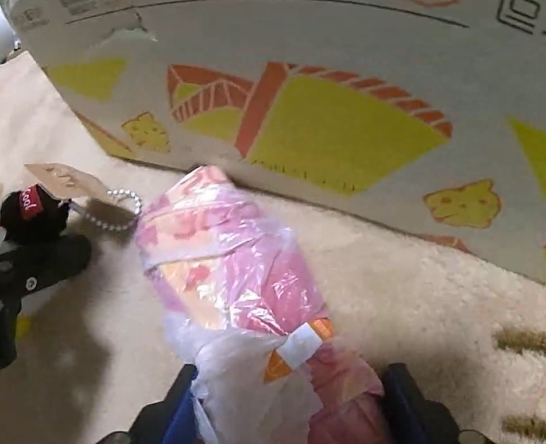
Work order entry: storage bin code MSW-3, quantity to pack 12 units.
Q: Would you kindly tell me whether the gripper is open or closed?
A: The gripper is open, with its fingers apart on either side of the wrapped item.
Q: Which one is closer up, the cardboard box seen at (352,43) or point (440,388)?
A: The cardboard box seen at (352,43).
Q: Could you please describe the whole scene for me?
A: A pink item wrapped in clear, crinkled plastic lies on a pale, soft-looking surface, with dark gripper fingers at the bottom edge. Behind it is a light-coloured box printed with yellow and orange drawings. On the left there is a black object and a ball chain with a tag.
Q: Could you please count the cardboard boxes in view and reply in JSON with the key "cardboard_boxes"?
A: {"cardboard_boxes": 1}
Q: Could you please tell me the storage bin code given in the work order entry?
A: The storage bin code is MSW-3.
